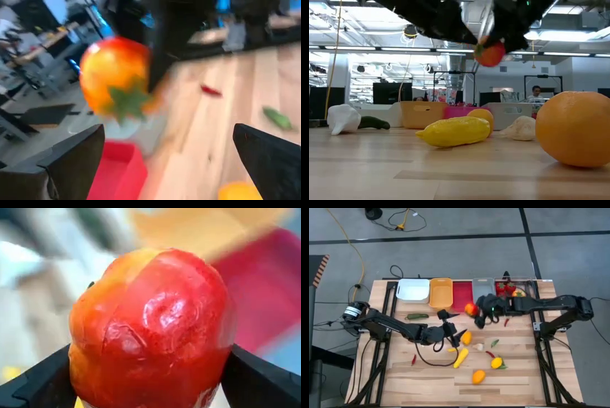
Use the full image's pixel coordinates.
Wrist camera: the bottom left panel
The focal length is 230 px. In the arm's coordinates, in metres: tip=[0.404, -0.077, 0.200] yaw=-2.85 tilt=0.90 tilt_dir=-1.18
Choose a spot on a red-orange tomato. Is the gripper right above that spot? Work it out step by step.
Red-orange tomato: pixel (150, 341)
Where the gripper would land: (149, 353)
Gap right in the picture ≈ 0.001 m
Gap up in the picture ≈ -0.014 m, after correcting for the viewing angle (in raw pixels, the point is above the landing spot)
Picture right, in the arm's axes = (cos(yaw), sin(yaw)) = (cos(-2.85), sin(-2.85)) = (-0.958, -0.287)
Picture up, in the arm's axes = (-sin(yaw), cos(yaw)) = (0.287, -0.958)
Move = gap right · picture right + gap up · picture up = 0.001 · (-0.958, -0.287) + (-0.014) · (0.287, -0.958) = (-0.005, 0.013) m
Target = tip + move = (0.404, -0.077) + (-0.005, 0.013) = (0.399, -0.064) m
Length of the move = √((-0.005)² + 0.013²) = 0.014 m
Lined up (within 0.02 m)? 0.014 < 0.02, so yes
